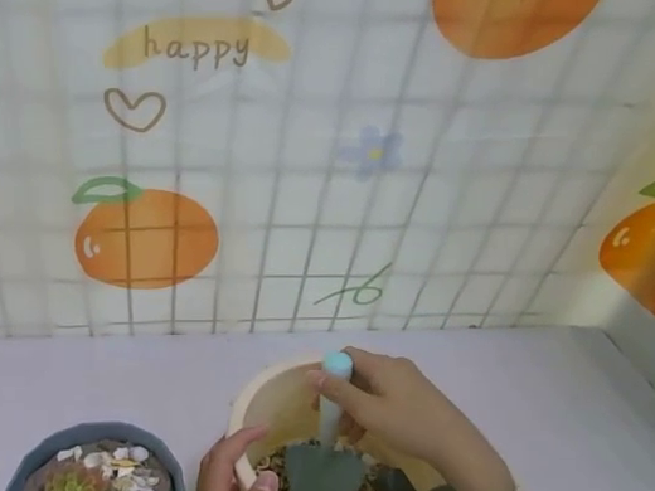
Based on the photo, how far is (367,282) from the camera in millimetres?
787

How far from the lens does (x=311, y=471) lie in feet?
1.966

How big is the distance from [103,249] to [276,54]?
298 millimetres

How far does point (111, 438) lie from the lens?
1.716 ft

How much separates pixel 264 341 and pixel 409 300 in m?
0.195

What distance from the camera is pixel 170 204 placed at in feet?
2.069

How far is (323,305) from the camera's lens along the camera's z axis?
805 millimetres

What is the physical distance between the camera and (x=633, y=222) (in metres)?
0.793

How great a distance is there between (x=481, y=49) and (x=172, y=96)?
278 millimetres

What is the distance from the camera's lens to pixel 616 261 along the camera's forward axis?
0.827 m

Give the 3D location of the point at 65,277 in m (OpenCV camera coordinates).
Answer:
(-0.302, 0.042, 0.684)

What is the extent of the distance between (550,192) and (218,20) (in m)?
0.428

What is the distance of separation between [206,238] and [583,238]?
447mm

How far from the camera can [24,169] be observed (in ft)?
1.871

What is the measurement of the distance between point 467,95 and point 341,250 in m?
0.234

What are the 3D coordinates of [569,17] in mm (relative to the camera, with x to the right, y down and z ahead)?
(205, -221, 579)

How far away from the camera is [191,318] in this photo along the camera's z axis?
0.774 metres

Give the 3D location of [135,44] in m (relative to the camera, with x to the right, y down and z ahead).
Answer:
(-0.161, -0.189, 0.500)
